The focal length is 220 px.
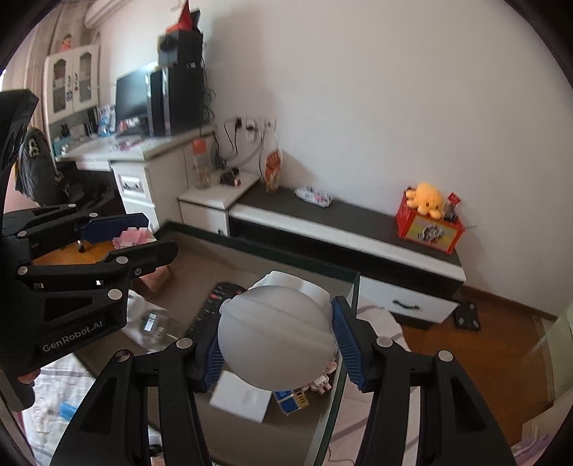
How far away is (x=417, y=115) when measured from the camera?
759 millimetres

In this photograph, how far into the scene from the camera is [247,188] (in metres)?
1.108

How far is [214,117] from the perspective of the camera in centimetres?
108.6

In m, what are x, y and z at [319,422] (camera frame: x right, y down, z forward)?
(0.035, 0.166, 0.157)

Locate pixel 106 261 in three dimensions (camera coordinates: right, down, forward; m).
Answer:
(-0.095, 0.009, 0.092)

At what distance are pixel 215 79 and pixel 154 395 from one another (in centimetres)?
134.9

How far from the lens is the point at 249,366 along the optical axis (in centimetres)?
7.9

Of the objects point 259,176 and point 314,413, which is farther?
point 259,176

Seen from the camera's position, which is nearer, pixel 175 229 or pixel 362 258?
pixel 175 229

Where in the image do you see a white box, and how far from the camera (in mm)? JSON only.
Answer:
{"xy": [241, 398], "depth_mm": 159}

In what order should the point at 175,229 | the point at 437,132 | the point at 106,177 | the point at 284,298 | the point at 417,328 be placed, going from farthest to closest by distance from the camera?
1. the point at 106,177
2. the point at 417,328
3. the point at 437,132
4. the point at 175,229
5. the point at 284,298

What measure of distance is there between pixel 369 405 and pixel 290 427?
0.276 ft

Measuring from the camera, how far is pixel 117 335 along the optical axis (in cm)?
19.8

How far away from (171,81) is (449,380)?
1169mm

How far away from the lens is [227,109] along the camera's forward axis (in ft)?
3.398

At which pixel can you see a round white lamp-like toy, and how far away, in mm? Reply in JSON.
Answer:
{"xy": [275, 341], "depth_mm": 80}

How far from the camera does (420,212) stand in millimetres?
826

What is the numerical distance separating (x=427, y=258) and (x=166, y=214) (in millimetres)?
1255

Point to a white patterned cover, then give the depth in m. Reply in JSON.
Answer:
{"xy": [354, 412], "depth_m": 0.168}

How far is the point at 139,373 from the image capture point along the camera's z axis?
0.190 feet
